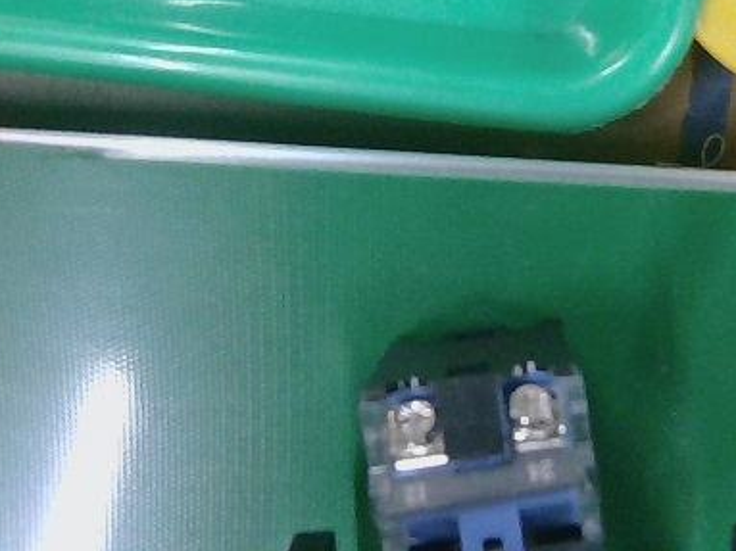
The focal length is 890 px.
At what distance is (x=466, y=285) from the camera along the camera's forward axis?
0.477 ft

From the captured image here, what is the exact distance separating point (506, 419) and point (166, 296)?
0.201ft

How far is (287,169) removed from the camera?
146 mm

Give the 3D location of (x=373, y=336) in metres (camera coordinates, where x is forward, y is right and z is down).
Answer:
(0.149, 0.001, 0.010)

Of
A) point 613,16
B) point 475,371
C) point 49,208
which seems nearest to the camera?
point 475,371

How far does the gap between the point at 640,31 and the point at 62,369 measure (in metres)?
0.12

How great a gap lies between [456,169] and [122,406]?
70 mm

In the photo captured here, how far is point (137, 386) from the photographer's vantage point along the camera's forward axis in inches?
6.17

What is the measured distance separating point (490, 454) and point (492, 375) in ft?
0.04

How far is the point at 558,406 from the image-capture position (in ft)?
0.42

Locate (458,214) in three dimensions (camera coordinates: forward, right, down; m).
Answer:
(0.143, 0.015, -0.010)

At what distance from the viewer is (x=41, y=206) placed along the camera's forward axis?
153 mm

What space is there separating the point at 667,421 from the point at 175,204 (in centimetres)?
8.9

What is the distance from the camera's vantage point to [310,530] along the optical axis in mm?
157

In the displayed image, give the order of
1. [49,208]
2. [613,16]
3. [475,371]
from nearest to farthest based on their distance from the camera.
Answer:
[475,371] → [49,208] → [613,16]

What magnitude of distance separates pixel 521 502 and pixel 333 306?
0.04m

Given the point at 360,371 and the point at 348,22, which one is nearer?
the point at 360,371

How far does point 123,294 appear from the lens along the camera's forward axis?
0.505 feet

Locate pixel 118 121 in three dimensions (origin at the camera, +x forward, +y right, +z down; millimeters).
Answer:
(215, -58, -36)

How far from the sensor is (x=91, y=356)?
0.515ft

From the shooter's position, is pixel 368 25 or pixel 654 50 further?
pixel 368 25

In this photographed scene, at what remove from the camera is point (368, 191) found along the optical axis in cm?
14.5

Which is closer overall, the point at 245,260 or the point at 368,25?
the point at 245,260
